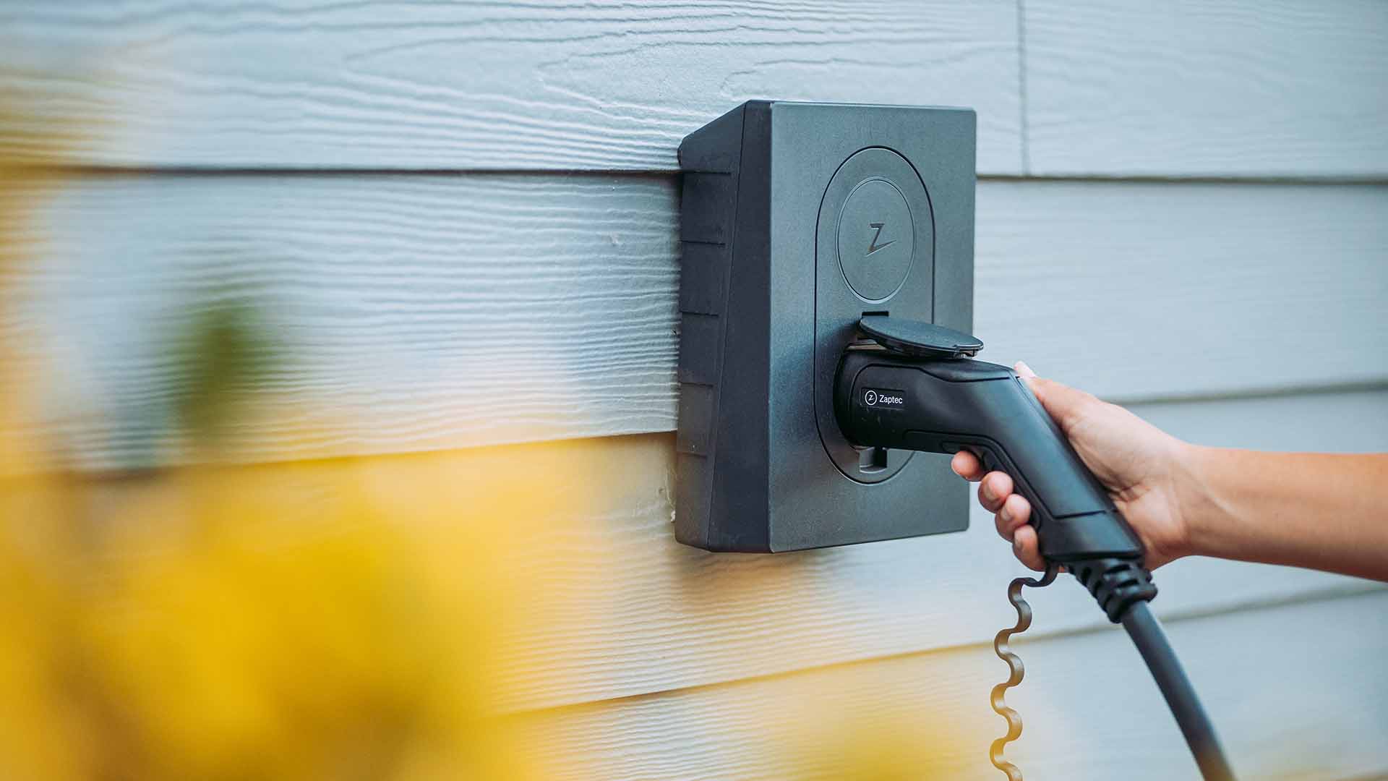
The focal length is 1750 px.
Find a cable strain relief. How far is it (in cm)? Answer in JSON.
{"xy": [1115, 583], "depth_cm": 108.9}
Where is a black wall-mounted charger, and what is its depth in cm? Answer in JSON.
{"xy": [801, 310], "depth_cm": 115.7}
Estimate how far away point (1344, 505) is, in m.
1.17
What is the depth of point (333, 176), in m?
1.09
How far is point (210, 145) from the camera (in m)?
1.05
